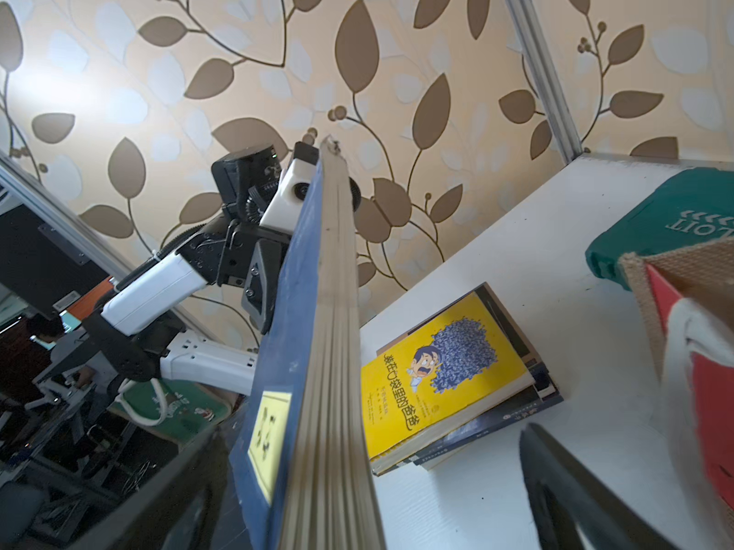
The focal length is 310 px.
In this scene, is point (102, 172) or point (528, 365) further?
point (102, 172)

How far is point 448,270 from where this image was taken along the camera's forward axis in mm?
733

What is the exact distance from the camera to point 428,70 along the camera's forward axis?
2.213 ft

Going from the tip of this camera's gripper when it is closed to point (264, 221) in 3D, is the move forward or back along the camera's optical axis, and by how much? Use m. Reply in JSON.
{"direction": "forward", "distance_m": 0.205}

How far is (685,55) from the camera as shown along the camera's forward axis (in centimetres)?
46.0

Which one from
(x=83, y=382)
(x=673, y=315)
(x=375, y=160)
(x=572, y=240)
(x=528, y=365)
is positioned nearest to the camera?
(x=673, y=315)

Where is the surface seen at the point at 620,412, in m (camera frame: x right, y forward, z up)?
(0.279, 0.341, -0.141)

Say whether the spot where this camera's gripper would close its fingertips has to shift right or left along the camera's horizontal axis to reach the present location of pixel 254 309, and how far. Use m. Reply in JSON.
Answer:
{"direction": "left", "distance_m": 0.098}

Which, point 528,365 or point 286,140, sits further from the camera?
point 286,140

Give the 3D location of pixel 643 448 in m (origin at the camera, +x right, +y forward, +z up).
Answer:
(0.276, 0.309, -0.162)

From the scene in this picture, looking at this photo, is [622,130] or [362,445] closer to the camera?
[362,445]

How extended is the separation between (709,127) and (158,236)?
1078 mm

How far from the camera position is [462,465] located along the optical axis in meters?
0.41

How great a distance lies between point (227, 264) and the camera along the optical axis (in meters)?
0.30

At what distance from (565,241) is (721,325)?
0.48 meters

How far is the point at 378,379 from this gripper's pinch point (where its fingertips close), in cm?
36.7

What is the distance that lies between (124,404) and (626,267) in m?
0.64

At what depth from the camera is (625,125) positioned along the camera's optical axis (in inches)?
24.37

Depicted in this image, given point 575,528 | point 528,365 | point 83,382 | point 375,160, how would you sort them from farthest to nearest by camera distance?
point 375,160 → point 83,382 → point 528,365 → point 575,528

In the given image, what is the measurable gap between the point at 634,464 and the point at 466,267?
43.8 centimetres

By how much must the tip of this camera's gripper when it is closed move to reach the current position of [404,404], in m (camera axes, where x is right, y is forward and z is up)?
(0.048, 0.298, -0.103)

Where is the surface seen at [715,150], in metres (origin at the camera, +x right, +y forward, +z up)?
(0.572, 0.499, 0.191)

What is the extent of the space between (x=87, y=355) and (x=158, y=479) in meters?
0.50

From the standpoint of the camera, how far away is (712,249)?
0.17m

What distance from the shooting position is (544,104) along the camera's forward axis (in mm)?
735

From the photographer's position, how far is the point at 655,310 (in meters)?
0.19

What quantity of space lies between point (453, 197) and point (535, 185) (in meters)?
0.23
